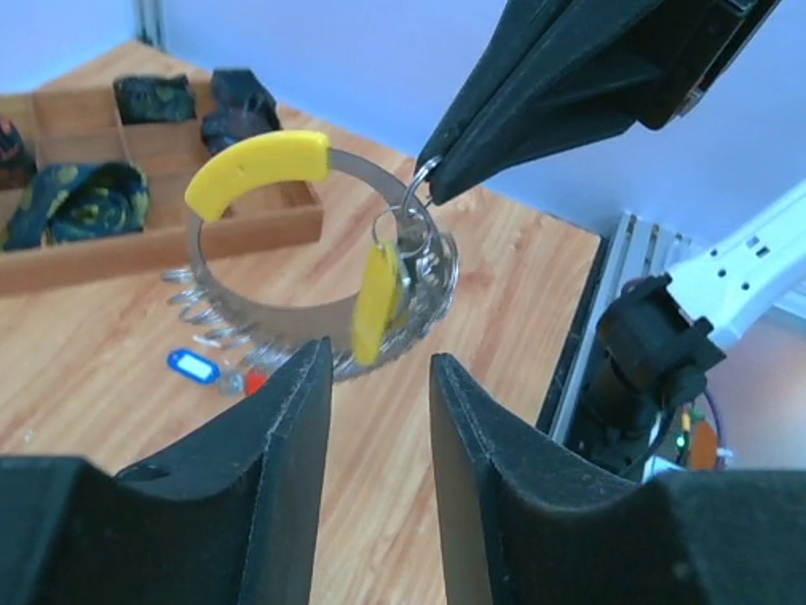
Question: Is the yellow tag at (374, 302) beyond where the jaws end up after a 2.3cm advance along their pointing direction? Write 1 for yes and 0 for no.
Answer: 1

Question: Is the blue-tagged key at (190, 364) beyond where the jaws end up after a 30cm advance along their pointing direction? Write 1 for yes and 0 for no.
Answer: 0

Question: which way to nudge the arm for the blue-tagged key at (190, 364), left or right
Answer: Left

Question: The yellow tag at (374, 302), left or right of the fingertips, and how much?
Answer: Left by 0.2cm

